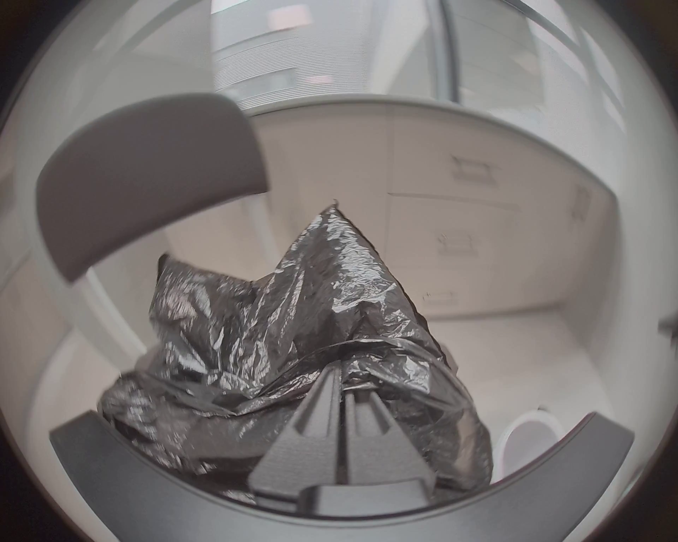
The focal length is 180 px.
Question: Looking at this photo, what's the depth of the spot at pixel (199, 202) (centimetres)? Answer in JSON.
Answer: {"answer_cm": 23.0}

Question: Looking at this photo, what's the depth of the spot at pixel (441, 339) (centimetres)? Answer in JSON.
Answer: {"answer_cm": 70.0}

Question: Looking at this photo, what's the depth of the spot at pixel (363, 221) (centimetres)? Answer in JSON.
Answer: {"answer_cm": 48.9}

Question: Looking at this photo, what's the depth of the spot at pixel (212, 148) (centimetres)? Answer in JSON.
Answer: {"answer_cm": 21.0}

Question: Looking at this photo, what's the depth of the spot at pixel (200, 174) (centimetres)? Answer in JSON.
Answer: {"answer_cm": 21.2}

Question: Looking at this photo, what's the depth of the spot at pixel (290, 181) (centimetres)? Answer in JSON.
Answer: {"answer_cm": 43.5}

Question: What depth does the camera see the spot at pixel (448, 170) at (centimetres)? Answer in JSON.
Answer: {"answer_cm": 38.7}

